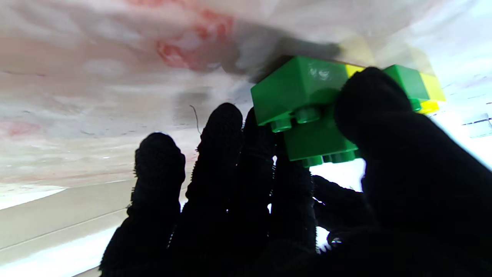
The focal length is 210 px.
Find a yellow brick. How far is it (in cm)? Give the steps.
Location: (431, 81)
Edge pixels: (428, 74), (439, 100)
Span in pixels = √((439 − 428)² + (100 − 74)²) = 28 px
Actual span ≈ 1.8 cm
Depth = focal length × actual span ÷ span in pixels = 210 × 1.8 ÷ 28 = 13.5 cm
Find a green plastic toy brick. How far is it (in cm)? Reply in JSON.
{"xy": [300, 89], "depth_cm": 7.9}
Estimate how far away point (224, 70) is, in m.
0.087
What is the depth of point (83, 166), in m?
0.221
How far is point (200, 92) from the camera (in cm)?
10.3
